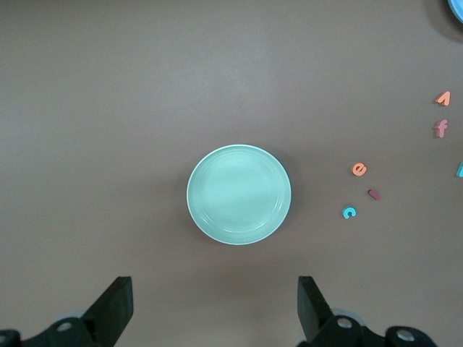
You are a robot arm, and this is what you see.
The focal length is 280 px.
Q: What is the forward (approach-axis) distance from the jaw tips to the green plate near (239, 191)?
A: Around 38.8 centimetres forward.
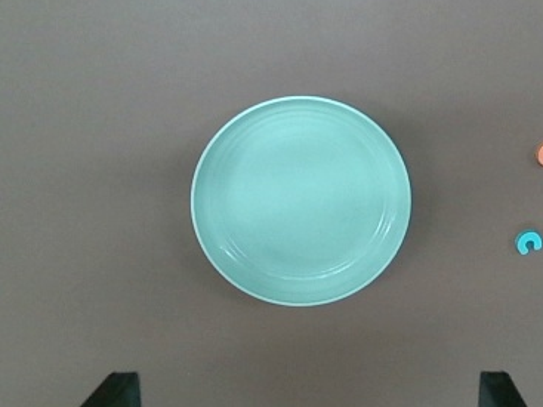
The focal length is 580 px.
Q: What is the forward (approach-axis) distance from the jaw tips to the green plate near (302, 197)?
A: Around 37.5 centimetres forward.
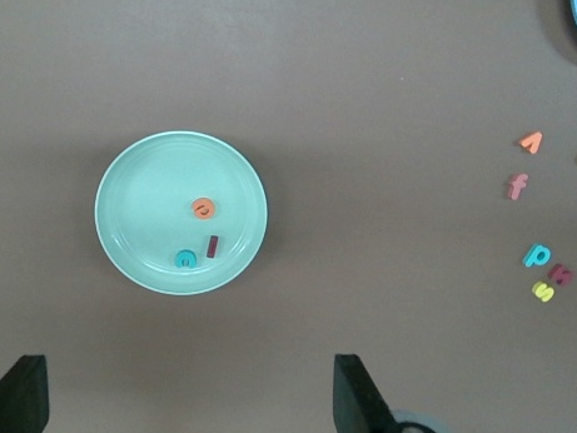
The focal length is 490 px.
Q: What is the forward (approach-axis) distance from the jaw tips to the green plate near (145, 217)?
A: Around 41.5 centimetres forward.
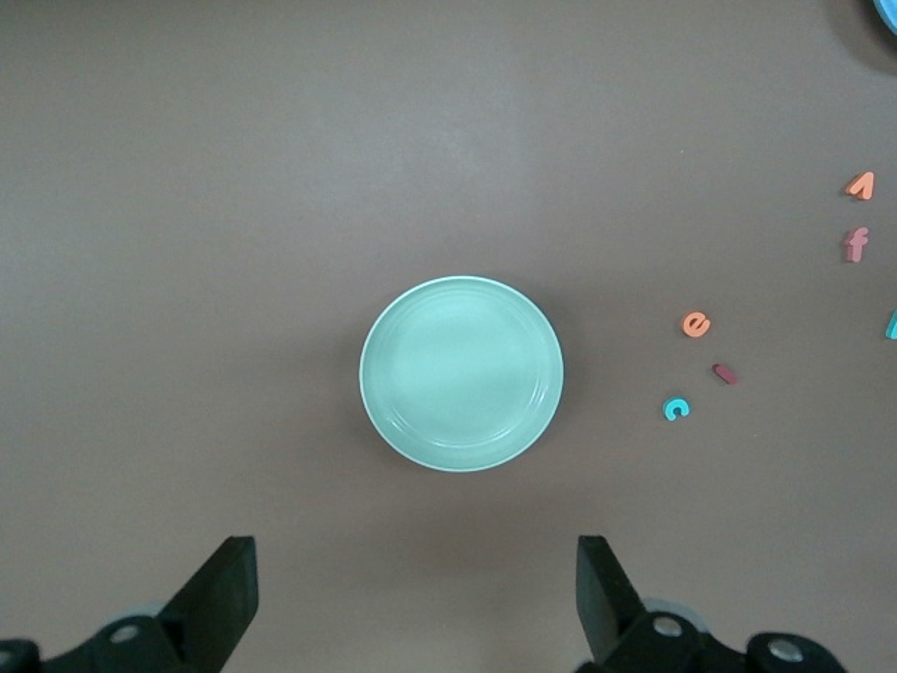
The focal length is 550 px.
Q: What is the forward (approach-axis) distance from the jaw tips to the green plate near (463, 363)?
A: Around 38.5 centimetres forward.
